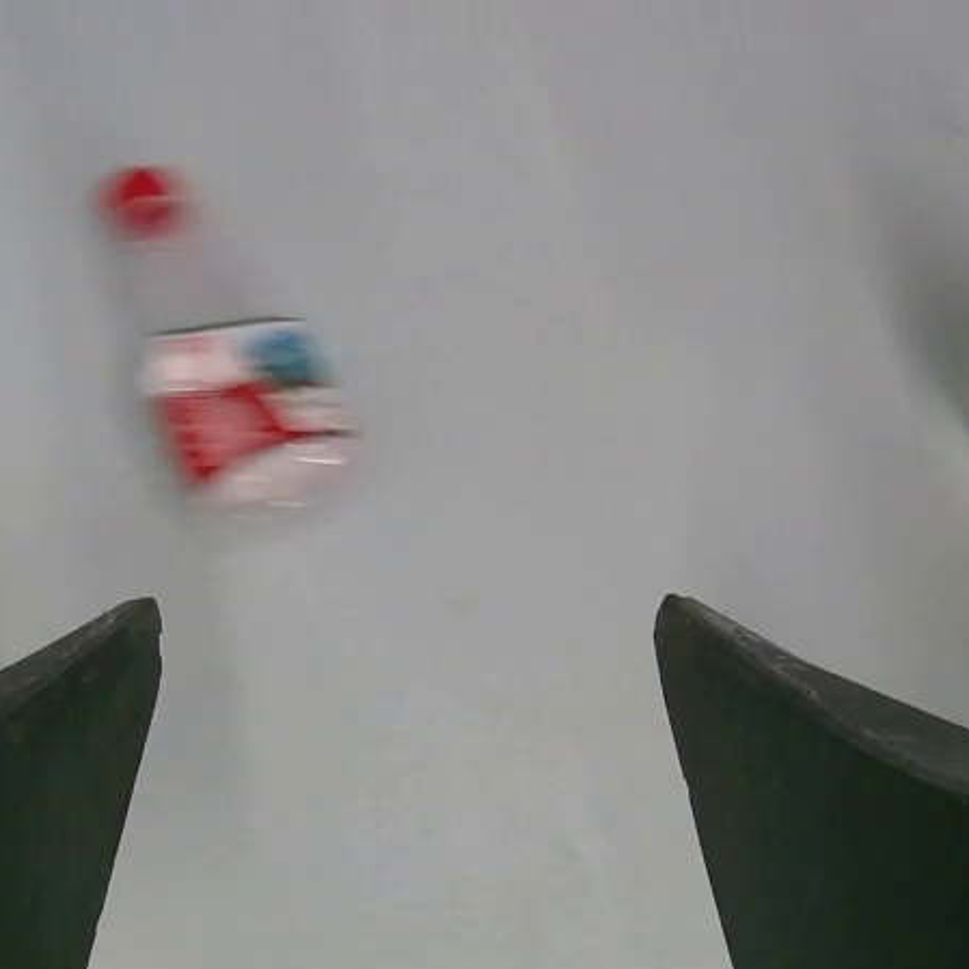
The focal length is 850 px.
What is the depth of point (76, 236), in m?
0.387
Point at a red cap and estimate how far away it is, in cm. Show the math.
Position in the image: (143, 195)
Edge pixels: (102, 202), (188, 202)
Size in the image = 188 - 102 = 86 px
Physical size ≈ 3.6 cm
Distance = focal length × physical size / size in the image = 850 × 3.6 / 86 = 35.6 cm
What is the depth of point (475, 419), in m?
0.396
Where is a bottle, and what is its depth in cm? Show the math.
Position in the image: (234, 383)
Edge pixels: (141, 167), (288, 503)
Size in the image = √((288 - 141)² + (503 - 167)²) = 367 px
Physical size ≈ 15.7 cm
Distance = focal length × physical size / size in the image = 850 × 15.7 / 367 = 36.4 cm
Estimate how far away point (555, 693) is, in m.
0.370
